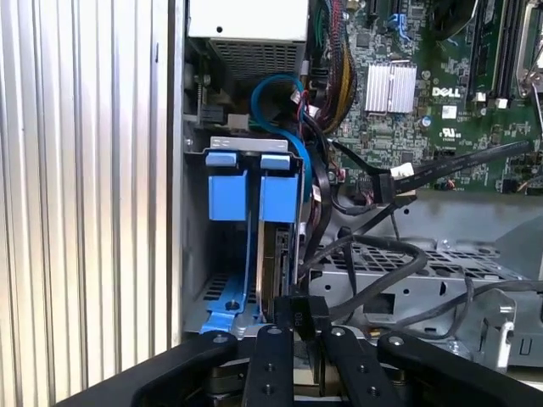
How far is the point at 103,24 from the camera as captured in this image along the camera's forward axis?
330mm

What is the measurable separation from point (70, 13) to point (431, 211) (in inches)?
16.25

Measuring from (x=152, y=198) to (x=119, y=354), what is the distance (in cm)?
18.4

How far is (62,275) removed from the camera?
36.5 centimetres

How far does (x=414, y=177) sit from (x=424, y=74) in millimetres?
187

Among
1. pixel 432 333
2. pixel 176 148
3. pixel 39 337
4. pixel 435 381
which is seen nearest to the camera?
pixel 435 381

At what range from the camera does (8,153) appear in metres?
0.35

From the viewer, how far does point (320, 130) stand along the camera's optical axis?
0.25m

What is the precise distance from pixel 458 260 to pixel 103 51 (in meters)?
0.40

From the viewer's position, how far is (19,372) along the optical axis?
1.248 feet

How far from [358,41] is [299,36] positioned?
16.2 centimetres

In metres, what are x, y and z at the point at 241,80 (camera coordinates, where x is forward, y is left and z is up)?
(0.260, 0.024, 0.099)

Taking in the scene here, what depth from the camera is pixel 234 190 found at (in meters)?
0.19

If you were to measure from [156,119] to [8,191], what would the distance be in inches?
7.12

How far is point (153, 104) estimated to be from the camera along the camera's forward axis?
0.34m

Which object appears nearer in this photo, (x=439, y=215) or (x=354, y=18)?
(x=354, y=18)

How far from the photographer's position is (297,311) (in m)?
0.15

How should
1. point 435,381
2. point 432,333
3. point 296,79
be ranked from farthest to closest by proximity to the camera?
point 432,333 > point 296,79 > point 435,381

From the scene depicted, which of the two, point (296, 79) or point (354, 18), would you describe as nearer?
point (296, 79)

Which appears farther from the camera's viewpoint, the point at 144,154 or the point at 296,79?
the point at 144,154

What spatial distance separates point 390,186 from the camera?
0.16 m

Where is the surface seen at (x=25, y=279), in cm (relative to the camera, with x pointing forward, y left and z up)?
(36.8, 27.4, -8.0)

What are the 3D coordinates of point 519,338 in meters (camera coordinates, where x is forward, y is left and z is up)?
(0.260, -0.194, -0.103)
